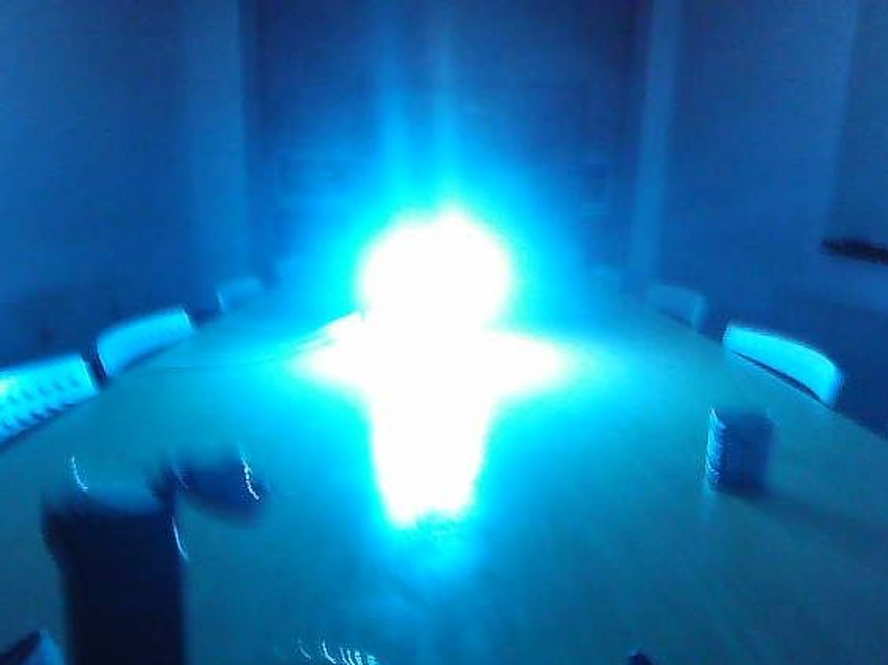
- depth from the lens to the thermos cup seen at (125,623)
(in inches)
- 15.2in
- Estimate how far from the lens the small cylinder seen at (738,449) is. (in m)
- 0.883m
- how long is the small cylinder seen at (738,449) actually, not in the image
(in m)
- 0.103m
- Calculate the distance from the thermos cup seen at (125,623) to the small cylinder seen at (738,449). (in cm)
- 75.1cm
